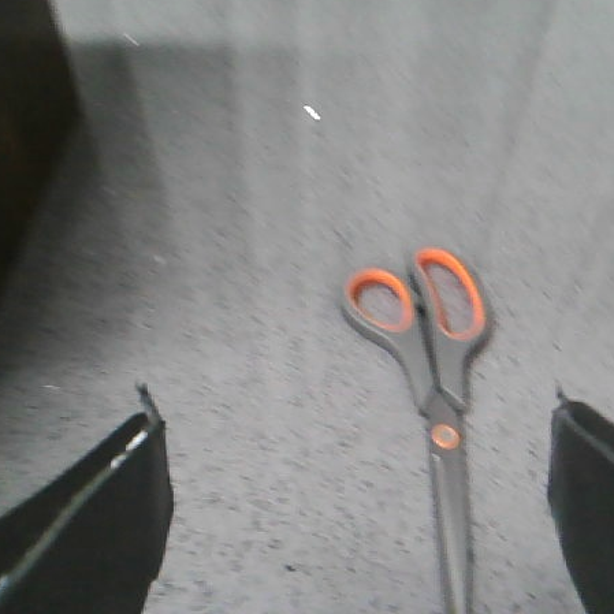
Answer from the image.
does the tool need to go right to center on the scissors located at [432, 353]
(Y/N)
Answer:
Y
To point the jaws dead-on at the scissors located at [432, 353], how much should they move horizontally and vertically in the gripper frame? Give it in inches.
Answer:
right 1.5 inches, down 3.3 inches
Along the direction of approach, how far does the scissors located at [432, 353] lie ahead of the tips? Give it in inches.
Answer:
7.8 inches
